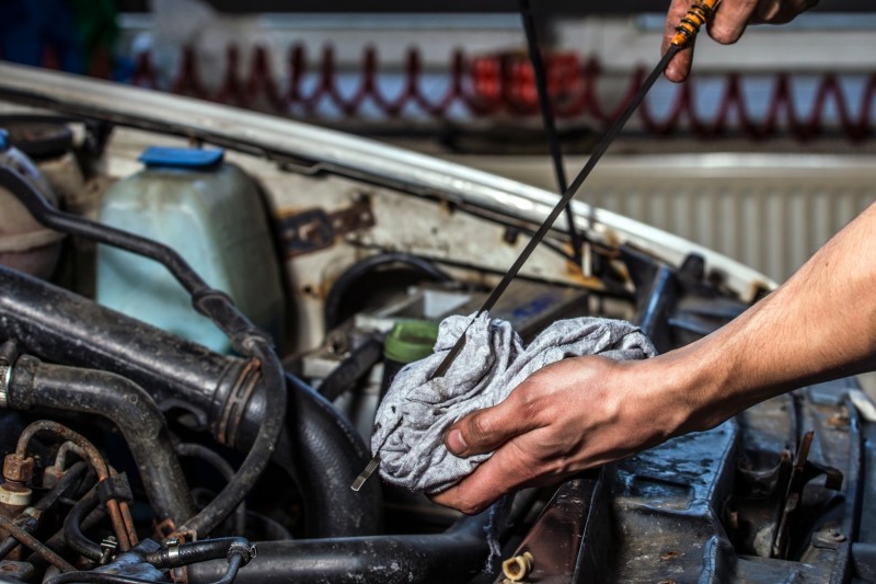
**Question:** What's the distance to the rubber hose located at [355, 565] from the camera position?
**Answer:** 112.8 centimetres

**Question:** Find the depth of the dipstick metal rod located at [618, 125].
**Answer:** 118.0 centimetres

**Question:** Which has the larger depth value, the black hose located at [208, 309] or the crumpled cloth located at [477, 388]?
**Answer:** the black hose

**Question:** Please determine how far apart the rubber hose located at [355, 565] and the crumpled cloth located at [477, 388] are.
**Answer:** 13.9 centimetres

